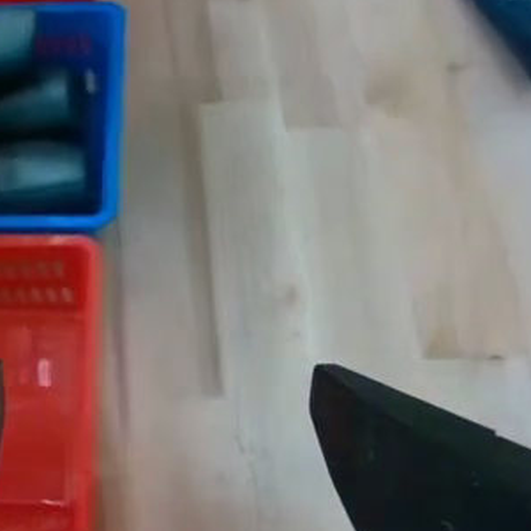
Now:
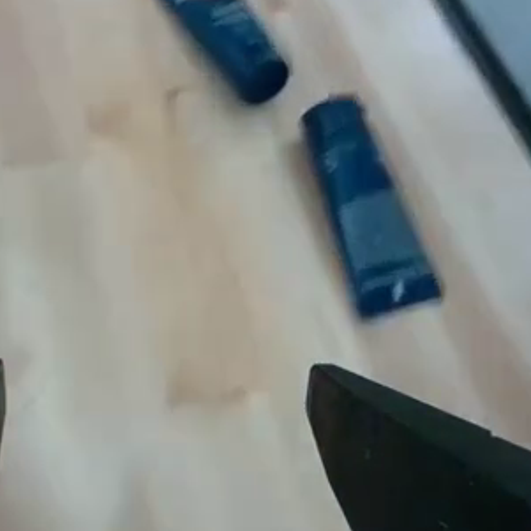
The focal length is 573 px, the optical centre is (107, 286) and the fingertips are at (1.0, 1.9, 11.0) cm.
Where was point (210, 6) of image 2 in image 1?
out of view
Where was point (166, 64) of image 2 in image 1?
[449, 38]
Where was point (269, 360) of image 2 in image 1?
out of view
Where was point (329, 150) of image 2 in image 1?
out of view
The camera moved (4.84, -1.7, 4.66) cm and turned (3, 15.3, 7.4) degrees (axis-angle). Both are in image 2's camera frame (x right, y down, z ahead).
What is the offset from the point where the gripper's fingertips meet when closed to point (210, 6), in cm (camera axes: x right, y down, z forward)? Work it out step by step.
Same point in image 1: out of view, so can't triangulate
Estimated depth ≈ 29.7 cm
Right of the camera = (x - centre x) · depth / focal length = (210 - 107) · 29.7 / 573 = 5.3 cm
Down from the camera = (y - centre y) · depth / focal length = (6 - 286) · 29.7 / 573 = -14.5 cm
From the fingertips = (right, down, depth) - fingertips = (5.3, -14.5, 29.7) - (1.0, 1.9, 11.0) = (4.3, -16.4, 18.7) cm
Is that point where the fingertips would close? no
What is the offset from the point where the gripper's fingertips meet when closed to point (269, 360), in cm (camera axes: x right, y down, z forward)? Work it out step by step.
Same point in image 1: out of view, so can't triangulate
Estimated depth ≈ 24.1 cm
Right of the camera = (x - centre x) · depth / focal length = (269 - 107) · 24.1 / 573 = 6.8 cm
Down from the camera = (y - centre y) · depth / focal length = (360 - 286) · 24.1 / 573 = 3.1 cm
From the fingertips = (right, down, depth) - fingertips = (6.8, 3.1, 24.1) - (1.0, 1.9, 11.0) = (5.8, 1.2, 13.1) cm
Is that point where the fingertips would close? no
